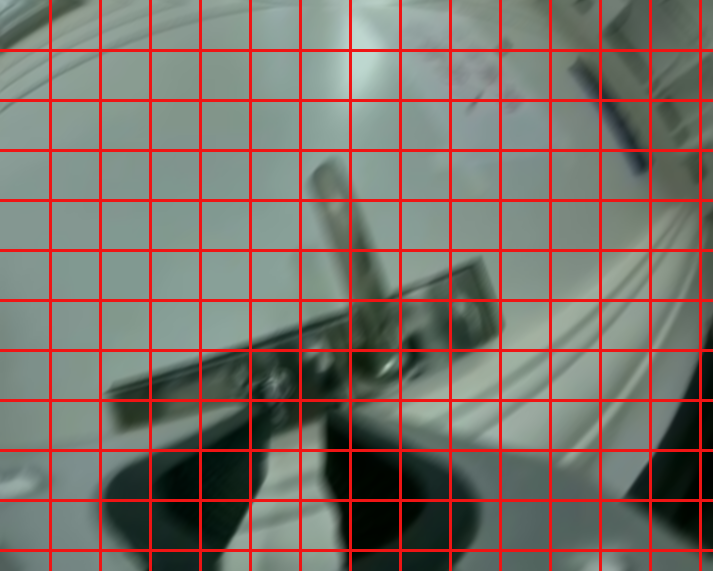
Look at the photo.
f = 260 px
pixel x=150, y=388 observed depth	0.146 m.
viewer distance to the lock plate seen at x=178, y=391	0.151 m.
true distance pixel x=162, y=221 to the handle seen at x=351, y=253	0.158 m.
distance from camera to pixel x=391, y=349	0.147 m.
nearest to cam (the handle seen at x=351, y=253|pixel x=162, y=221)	The handle seen at x=351, y=253.
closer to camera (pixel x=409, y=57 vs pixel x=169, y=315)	Pixel x=169, y=315.
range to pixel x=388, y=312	0.150 m.
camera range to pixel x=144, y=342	0.154 m.
